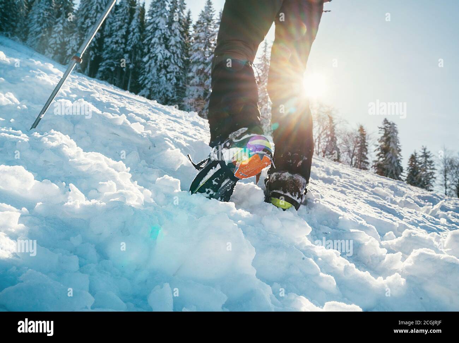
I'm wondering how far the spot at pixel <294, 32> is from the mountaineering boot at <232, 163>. 46.7 centimetres.
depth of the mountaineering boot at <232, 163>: 94.4 centimetres.
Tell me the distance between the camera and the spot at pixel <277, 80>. 101.5 centimetres.
